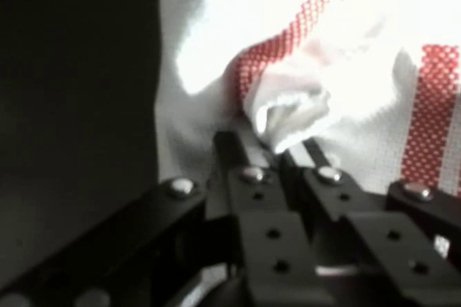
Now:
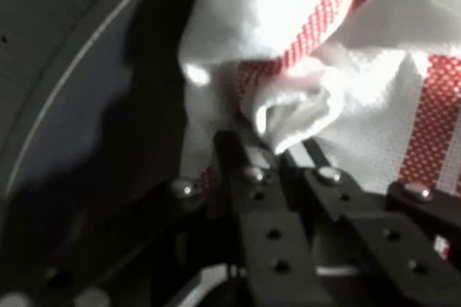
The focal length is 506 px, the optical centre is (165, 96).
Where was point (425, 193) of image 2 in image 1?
on the gripper
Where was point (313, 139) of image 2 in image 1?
moved
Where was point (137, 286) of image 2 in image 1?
on the gripper
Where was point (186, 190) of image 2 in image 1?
on the gripper
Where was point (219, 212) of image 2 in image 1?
on the gripper
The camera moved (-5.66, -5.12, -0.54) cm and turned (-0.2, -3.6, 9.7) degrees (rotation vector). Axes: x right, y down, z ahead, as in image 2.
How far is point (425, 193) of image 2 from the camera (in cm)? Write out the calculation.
Same point in image 1: it moves with the camera, so can't triangulate
Depth ≈ 12.1 cm
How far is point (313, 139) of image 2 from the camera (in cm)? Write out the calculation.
Same point in image 1: it moved, so can't triangulate
Depth ≈ 15.6 cm
